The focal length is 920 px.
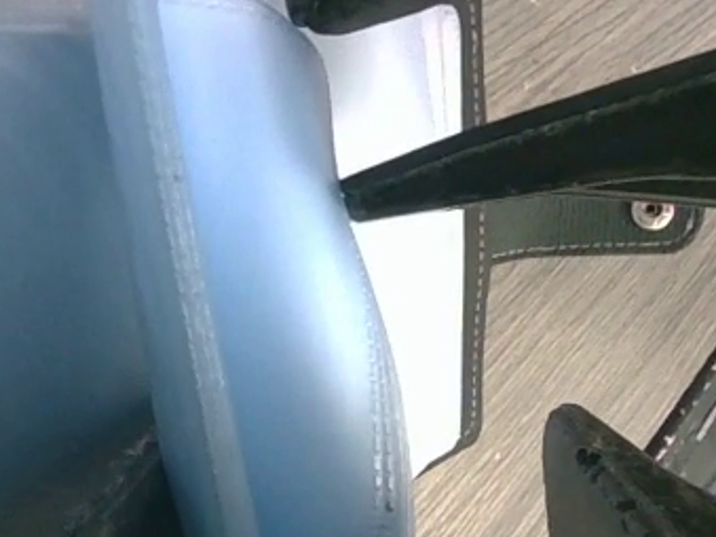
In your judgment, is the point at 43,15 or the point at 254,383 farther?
the point at 43,15

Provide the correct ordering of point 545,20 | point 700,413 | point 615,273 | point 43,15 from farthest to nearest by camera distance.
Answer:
point 700,413
point 615,273
point 545,20
point 43,15

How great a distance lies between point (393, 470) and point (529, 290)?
0.13 metres

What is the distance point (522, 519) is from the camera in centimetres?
24.4

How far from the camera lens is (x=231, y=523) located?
0.09 m

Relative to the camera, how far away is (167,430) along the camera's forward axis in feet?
0.32

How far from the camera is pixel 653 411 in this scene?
0.30 m

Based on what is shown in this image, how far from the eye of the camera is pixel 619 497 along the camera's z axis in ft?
0.31

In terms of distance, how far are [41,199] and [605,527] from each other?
7.9cm

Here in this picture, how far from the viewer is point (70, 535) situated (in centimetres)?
8.6

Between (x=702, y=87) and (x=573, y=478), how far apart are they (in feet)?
0.16

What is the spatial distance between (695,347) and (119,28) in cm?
27.6

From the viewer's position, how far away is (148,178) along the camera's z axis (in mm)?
93

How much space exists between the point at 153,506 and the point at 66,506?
0.01 meters

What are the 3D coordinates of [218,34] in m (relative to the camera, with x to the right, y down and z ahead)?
(-0.015, -0.025, 0.101)

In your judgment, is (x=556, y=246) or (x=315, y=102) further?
(x=556, y=246)

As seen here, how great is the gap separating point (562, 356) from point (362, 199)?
15.1 cm

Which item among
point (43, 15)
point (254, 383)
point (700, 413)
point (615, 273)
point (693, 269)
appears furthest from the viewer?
point (700, 413)

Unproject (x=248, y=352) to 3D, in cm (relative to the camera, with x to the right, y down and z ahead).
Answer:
(-1.1, 0.9, 9.5)

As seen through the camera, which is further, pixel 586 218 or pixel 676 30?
pixel 676 30

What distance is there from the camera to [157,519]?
103 mm

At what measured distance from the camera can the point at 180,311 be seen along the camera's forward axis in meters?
0.09

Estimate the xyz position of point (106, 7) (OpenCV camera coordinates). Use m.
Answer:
(-0.026, -0.027, 0.098)
